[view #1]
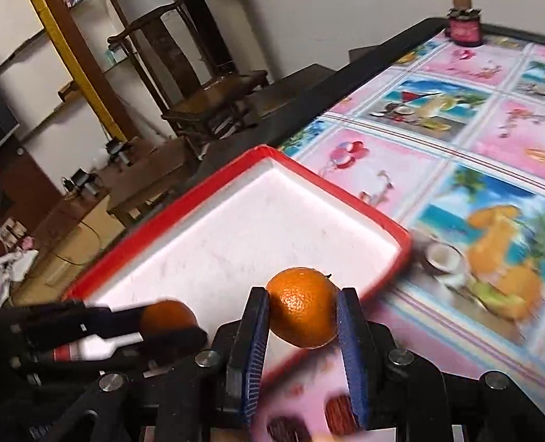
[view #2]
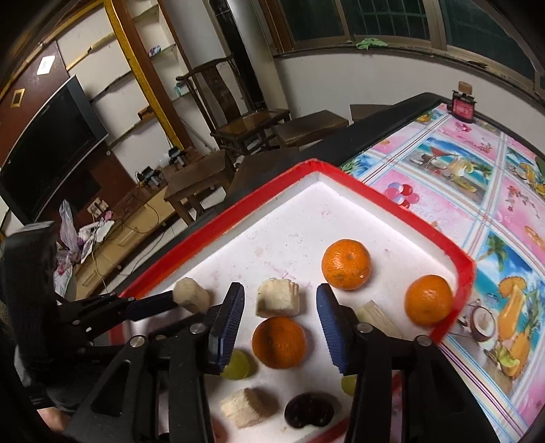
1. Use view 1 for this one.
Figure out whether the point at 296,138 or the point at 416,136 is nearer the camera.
the point at 416,136
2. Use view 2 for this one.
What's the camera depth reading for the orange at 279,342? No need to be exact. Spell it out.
eleven centimetres
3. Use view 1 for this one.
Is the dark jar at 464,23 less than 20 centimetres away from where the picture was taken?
no
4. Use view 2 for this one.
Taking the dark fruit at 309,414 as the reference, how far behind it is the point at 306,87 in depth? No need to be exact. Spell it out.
one hundred thirty-five centimetres
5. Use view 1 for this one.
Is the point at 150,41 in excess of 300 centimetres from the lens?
no
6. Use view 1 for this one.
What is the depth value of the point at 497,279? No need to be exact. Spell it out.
eighteen centimetres
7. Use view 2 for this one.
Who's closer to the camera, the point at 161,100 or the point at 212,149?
the point at 161,100
